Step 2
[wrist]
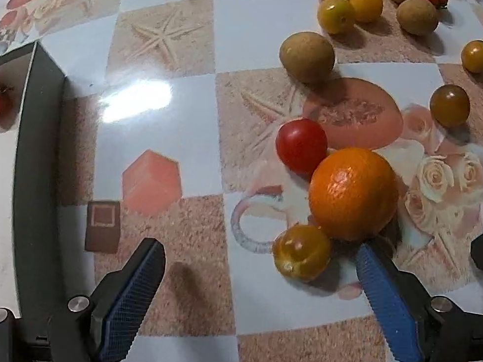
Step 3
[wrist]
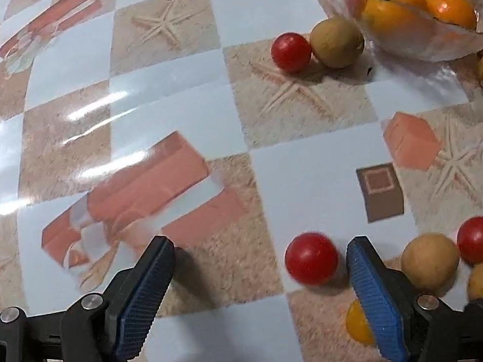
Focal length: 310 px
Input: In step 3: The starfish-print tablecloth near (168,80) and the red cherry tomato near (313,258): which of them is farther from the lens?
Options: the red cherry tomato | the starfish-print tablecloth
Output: the starfish-print tablecloth
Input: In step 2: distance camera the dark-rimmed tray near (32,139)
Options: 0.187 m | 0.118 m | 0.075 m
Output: 0.118 m
